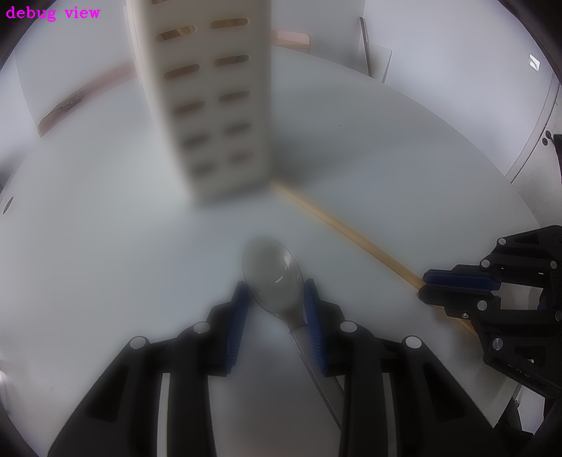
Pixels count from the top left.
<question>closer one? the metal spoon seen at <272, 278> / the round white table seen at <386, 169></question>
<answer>metal spoon</answer>
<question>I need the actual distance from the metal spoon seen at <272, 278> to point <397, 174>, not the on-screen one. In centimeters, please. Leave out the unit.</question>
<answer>16.2</answer>
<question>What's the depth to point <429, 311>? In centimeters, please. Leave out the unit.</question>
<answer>11.2</answer>
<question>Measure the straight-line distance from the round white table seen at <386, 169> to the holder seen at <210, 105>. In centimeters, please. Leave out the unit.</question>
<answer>16.9</answer>
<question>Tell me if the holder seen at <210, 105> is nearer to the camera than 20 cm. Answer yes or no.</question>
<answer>yes</answer>
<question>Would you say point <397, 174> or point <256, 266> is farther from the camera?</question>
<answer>point <397, 174></answer>
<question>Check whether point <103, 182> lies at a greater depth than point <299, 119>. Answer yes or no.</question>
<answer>no</answer>
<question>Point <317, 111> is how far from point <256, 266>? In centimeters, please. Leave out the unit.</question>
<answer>23.4</answer>
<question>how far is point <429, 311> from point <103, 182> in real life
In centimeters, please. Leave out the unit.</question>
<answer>32.1</answer>
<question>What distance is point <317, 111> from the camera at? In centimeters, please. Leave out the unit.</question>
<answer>25.5</answer>
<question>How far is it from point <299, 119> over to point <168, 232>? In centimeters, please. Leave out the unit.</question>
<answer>19.9</answer>
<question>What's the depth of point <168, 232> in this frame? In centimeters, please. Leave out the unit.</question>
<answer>14.2</answer>
